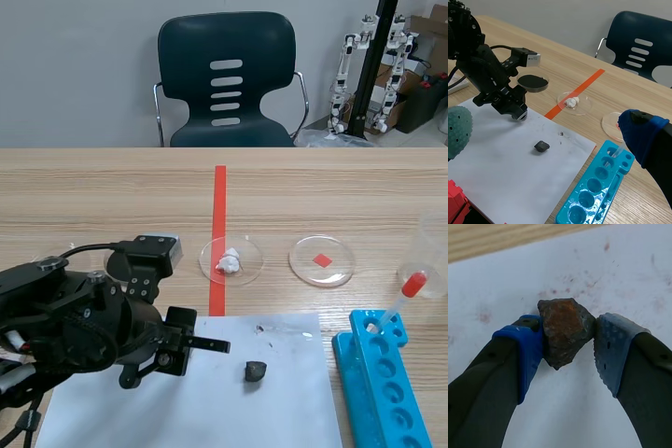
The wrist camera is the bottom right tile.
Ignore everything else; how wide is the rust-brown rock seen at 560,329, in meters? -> 0.025
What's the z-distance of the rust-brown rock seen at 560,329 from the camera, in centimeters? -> 12.4
